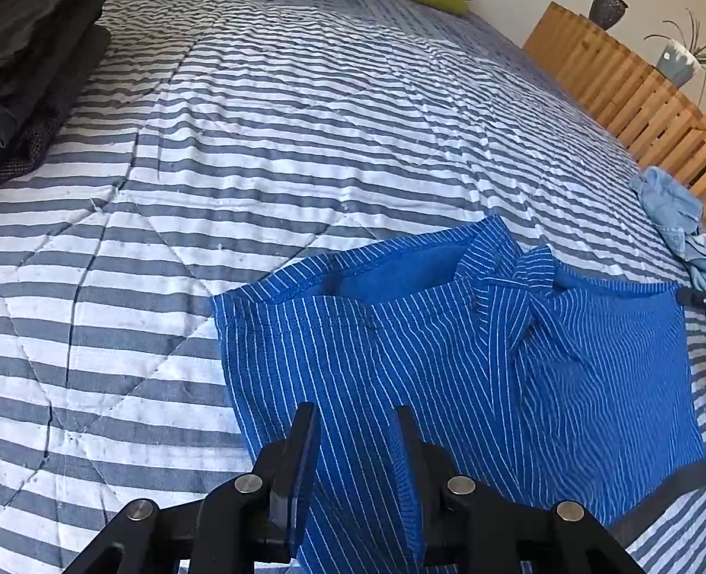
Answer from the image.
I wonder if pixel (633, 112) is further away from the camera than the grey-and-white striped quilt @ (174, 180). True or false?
true
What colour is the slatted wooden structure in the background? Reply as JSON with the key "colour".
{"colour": "light brown"}
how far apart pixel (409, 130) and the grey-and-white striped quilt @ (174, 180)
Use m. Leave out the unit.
0.22
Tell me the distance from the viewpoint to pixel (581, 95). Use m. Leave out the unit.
0.89
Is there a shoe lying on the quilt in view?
No, there isn't.
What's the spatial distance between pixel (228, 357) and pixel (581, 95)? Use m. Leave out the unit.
1.26
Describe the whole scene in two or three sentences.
A blue garment with thin white stripes lies on a grey-and-white striped quilt, with the black jaws of a gripper in front of it. Dark folded fabric sits at the upper left, and a piece of light blue denim lies at the right edge. In the background are a slatted wooden structure, a dark vase and a potted plant.
